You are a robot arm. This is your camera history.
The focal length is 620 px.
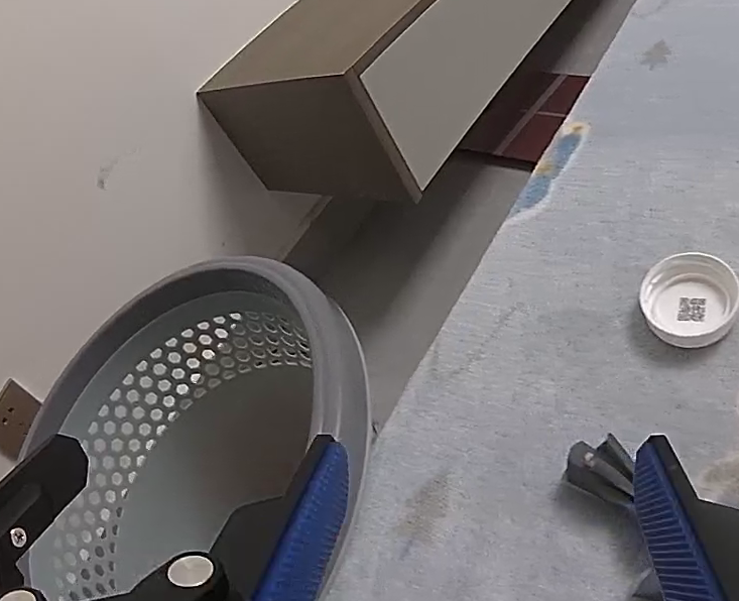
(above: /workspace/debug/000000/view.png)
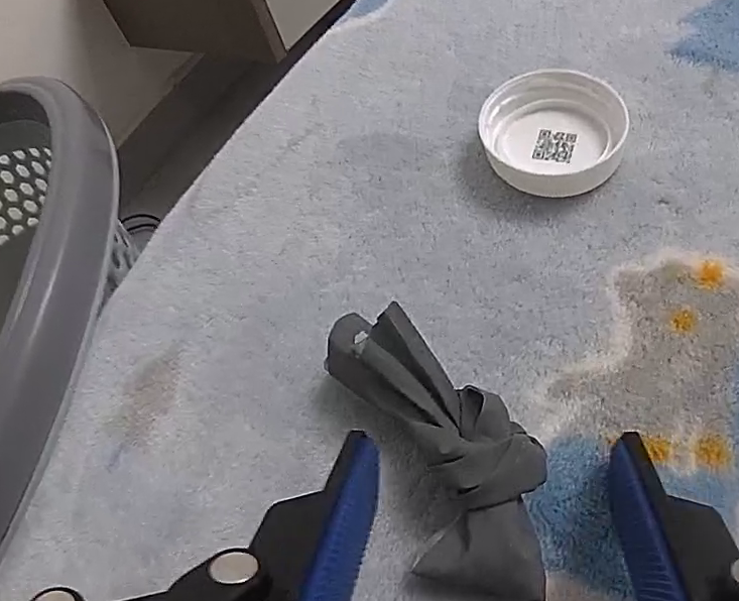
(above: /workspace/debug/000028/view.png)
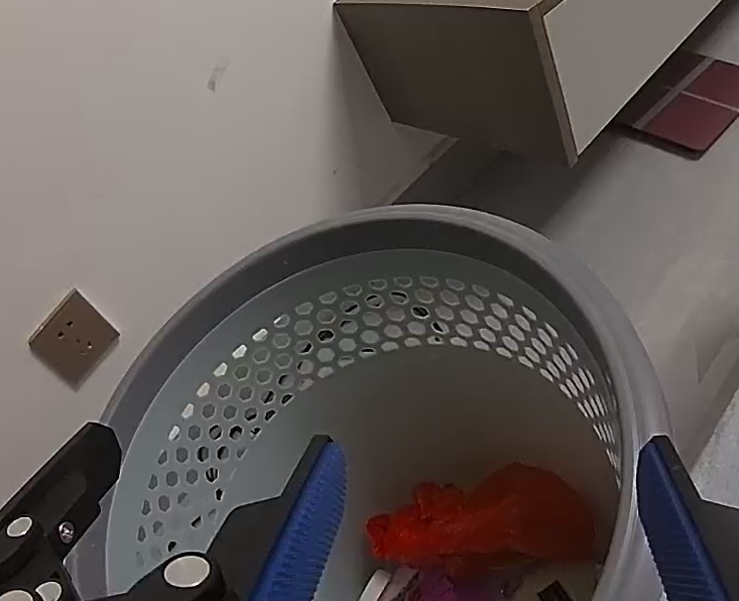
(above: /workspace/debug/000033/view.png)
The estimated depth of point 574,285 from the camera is 21 centimetres.
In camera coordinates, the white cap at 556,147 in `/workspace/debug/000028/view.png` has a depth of 16 centimetres.
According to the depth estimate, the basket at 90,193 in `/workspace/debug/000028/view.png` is 19 centimetres from the camera.
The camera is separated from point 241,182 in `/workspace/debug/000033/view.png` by 76 centimetres.
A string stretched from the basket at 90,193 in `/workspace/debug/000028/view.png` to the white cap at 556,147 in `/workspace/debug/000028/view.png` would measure 15 centimetres.
